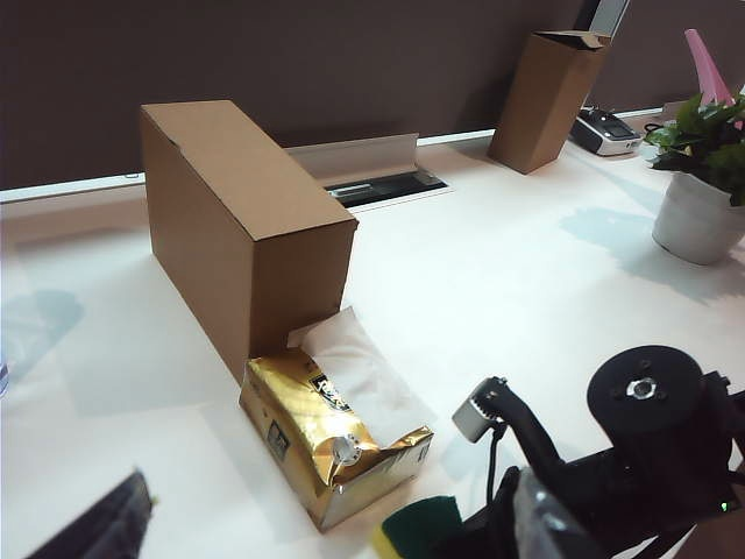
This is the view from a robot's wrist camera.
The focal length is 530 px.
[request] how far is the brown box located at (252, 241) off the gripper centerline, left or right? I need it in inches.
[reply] Left 3.4 inches.
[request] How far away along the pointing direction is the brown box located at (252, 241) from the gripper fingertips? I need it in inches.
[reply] 10.8 inches.
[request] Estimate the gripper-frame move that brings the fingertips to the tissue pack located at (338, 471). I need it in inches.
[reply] Left 0.9 inches, down 8.6 inches and forward 7.7 inches.
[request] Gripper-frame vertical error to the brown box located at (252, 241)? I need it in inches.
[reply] Down 3.1 inches.
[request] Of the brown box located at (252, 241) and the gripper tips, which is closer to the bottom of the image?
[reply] The gripper tips.
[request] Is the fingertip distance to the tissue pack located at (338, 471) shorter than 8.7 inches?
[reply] No.
